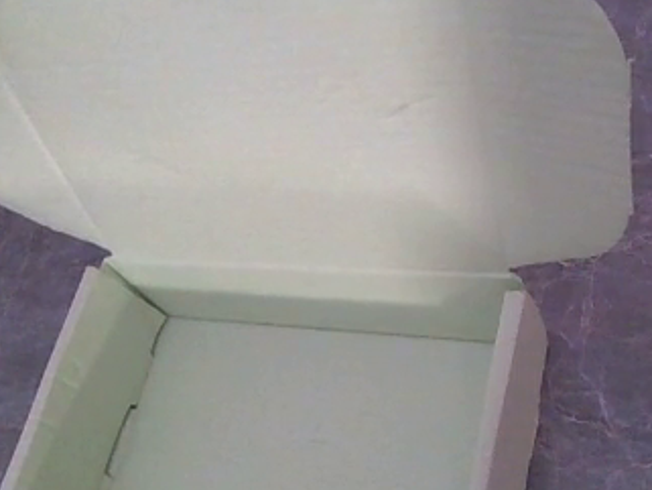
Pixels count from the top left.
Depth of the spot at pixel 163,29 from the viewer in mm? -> 200 millimeters
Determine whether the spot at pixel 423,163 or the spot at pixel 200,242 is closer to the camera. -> The spot at pixel 423,163
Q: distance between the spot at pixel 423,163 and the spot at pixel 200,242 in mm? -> 93 millimeters
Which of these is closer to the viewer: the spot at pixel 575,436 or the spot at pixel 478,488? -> The spot at pixel 478,488
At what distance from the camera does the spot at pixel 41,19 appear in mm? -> 215 millimeters
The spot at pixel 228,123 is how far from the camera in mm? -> 213 millimeters
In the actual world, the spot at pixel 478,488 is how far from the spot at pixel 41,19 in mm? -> 162 millimeters
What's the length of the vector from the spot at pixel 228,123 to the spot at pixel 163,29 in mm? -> 28 millimeters
